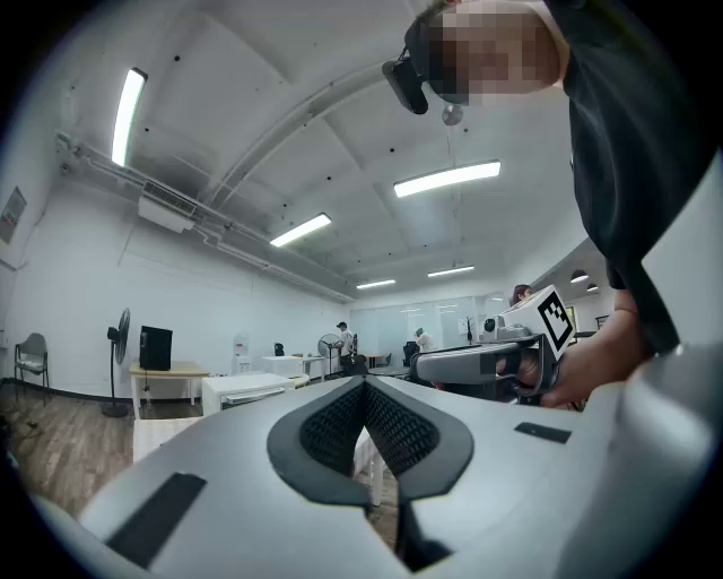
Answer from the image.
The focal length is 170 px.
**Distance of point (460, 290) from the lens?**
16 ft

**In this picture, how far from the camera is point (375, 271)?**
20 ft

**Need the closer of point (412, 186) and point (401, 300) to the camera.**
point (412, 186)

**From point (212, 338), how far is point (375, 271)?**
16 ft

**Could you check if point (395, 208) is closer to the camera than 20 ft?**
yes

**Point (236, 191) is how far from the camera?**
8 ft

